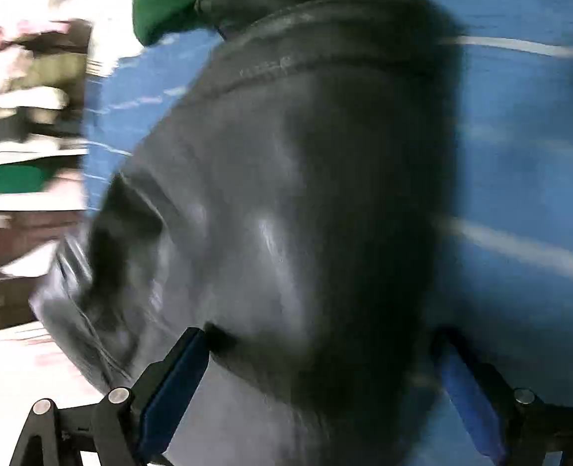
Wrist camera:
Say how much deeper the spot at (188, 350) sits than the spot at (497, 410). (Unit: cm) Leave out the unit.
5.0
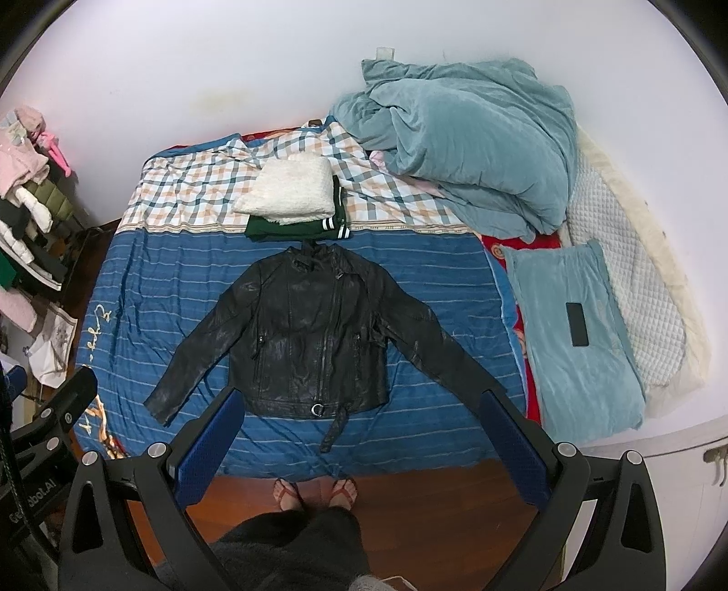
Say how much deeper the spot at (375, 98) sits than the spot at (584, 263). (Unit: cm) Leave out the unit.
21.2
